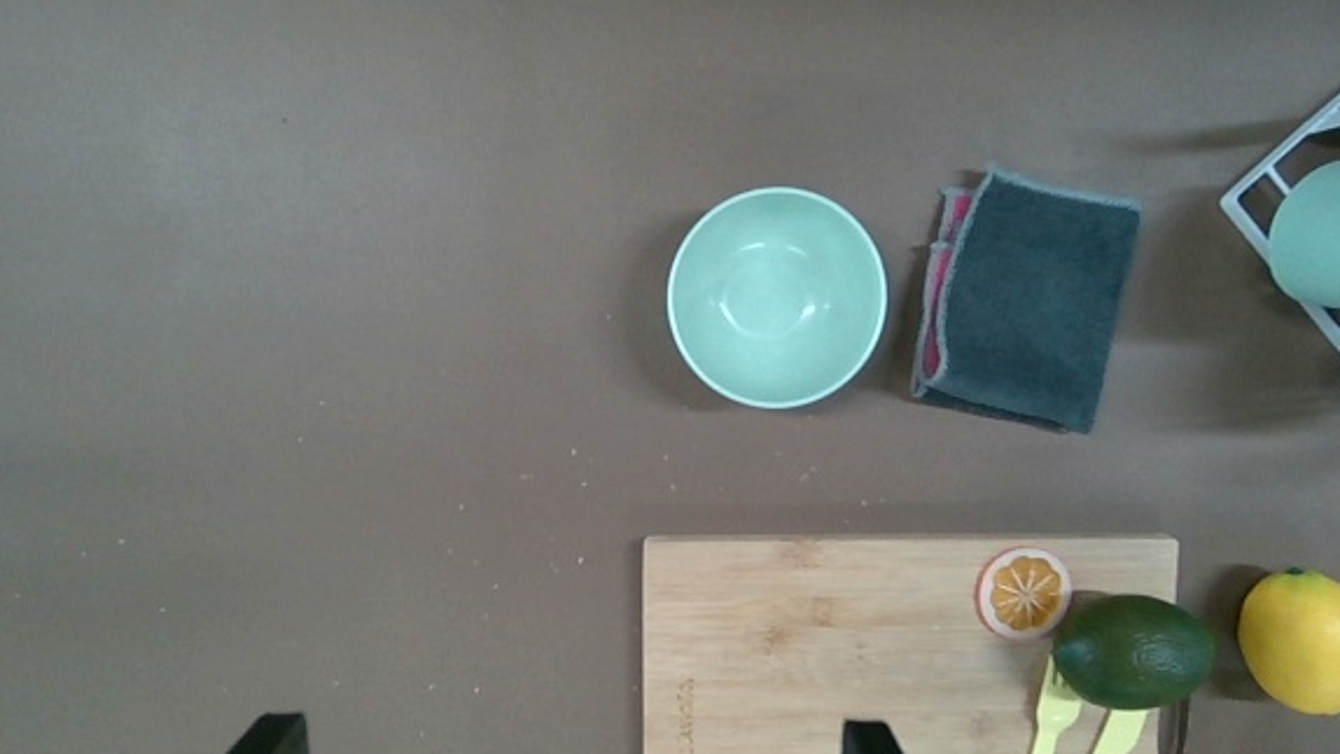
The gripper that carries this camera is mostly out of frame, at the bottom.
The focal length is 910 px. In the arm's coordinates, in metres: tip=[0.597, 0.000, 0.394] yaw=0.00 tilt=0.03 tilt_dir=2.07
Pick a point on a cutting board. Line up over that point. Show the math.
Cutting board: at (780, 640)
Going straight down, the gripper lands at: (628, 450)
Gap right in the image ≈ 0.093 m
Gap up in the image ≈ -0.118 m
Image right, in the arm's axes = (cos(yaw), sin(yaw)) = (cos(0.00), sin(0.00)) = (1.000, 0.000)
Image up, in the arm's axes = (-sin(yaw), cos(yaw)) = (0.000, 1.000)
Move = gap right × image right + gap up × image up = 0.093 × (1.000, 0.000) + (-0.118) × (0.000, 1.000) = (0.093, -0.118) m
Target = tip + move = (0.597, 0.000) + (0.093, -0.118) = (0.690, -0.118) m
Length of the move = √(0.093² + (-0.118)²) = 0.150 m
Already lined up (within 0.02 m)? 0.150 ≥ 0.02, so no
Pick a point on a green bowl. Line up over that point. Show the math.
Green bowl: at (780, 278)
Going straight down, the gripper lands at: (628, 450)
Gap right in the image ≈ 0.092 m
Gap up in the image ≈ 0.103 m
Image right, in the arm's axes = (cos(yaw), sin(yaw)) = (cos(0.00), sin(0.00)) = (1.000, 0.000)
Image up, in the arm's axes = (-sin(yaw), cos(yaw)) = (0.000, 1.000)
Move = gap right × image right + gap up × image up = 0.092 × (1.000, 0.000) + 0.103 × (0.000, 1.000) = (0.092, 0.103) m
Target = tip + move = (0.597, 0.000) + (0.092, 0.103) = (0.689, 0.103) m
Length of the move = √(0.092² + 0.103²) = 0.138 m
Already lined up (within 0.02 m)? 0.138 ≥ 0.02, so no
